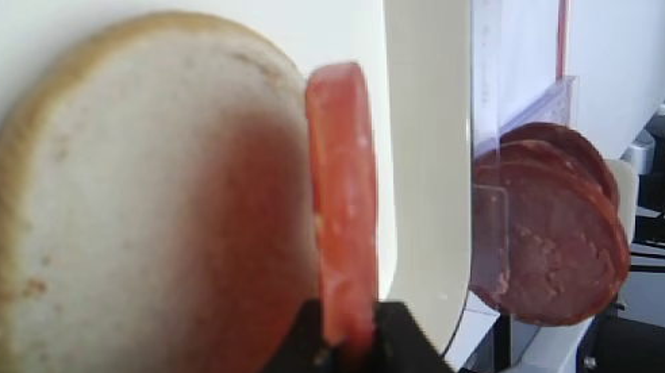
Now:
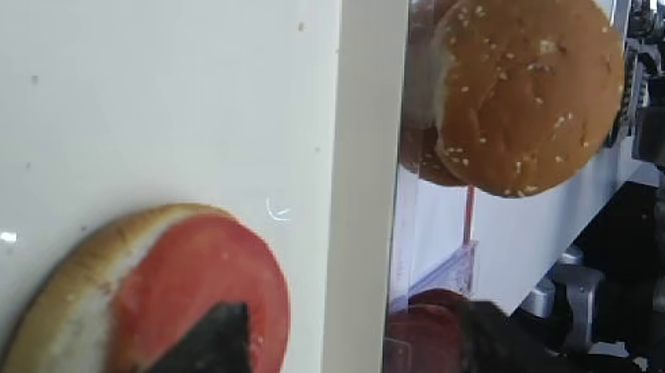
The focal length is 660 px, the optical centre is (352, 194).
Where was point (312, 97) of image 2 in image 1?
out of view
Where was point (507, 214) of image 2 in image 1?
[608, 43]
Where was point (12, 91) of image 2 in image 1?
out of view
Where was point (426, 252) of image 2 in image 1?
[514, 87]
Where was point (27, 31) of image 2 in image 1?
out of view
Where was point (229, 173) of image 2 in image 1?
out of view
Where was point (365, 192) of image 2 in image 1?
out of view
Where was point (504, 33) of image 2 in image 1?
out of view
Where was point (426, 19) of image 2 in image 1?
out of view
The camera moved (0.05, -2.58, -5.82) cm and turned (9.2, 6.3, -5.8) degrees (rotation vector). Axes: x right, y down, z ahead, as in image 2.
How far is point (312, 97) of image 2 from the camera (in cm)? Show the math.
In image 1: out of view, so can't triangulate
Depth ≈ 23.9 cm
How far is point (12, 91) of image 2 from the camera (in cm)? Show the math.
In image 1: out of view, so can't triangulate
Depth ≈ 13.6 cm
